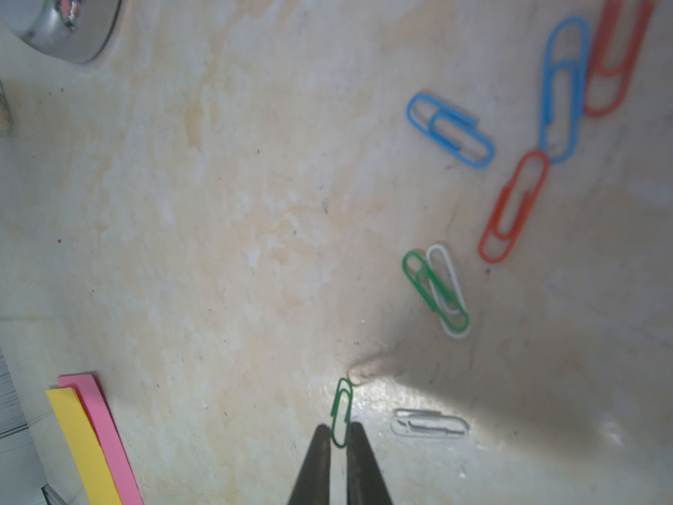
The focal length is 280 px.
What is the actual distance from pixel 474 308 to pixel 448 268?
0.044ft

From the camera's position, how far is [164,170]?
0.16m

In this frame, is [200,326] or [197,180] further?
[200,326]

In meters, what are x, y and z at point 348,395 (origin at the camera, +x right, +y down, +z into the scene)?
(0.005, 0.056, 0.115)

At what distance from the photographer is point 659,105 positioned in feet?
0.20

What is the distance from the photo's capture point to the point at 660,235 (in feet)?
0.20

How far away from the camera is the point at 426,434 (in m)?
0.10

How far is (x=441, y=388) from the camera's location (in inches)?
3.65

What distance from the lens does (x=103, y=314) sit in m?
0.24

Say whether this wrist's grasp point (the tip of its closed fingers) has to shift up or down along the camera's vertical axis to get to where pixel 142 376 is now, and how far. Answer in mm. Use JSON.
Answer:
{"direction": "down", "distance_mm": 38}

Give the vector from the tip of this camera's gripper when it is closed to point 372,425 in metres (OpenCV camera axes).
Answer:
(0.013, 0.009, 0.018)

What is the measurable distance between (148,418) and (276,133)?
0.25m

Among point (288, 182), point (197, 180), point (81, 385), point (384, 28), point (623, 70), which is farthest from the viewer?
point (81, 385)

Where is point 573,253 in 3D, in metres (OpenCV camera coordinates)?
(0.060, 0.000, 0.070)

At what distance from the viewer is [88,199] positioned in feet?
0.71

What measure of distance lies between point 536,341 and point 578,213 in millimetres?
33

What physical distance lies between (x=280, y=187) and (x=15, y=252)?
1.418 feet

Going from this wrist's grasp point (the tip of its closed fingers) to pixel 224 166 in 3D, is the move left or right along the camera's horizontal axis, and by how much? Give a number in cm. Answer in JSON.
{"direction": "left", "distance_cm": 5.3}

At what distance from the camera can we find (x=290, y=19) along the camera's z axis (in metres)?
0.10

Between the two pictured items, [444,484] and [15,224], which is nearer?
[444,484]

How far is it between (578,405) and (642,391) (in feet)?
0.04

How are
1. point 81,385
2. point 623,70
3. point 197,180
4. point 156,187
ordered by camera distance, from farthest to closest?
point 81,385, point 156,187, point 197,180, point 623,70

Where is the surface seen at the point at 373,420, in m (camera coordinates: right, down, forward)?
(0.015, 0.063, 0.110)

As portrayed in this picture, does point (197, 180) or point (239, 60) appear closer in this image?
point (239, 60)

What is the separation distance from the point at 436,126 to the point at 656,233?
2.19 inches

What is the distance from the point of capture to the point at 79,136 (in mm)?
205

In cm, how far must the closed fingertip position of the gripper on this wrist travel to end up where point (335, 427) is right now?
3.5
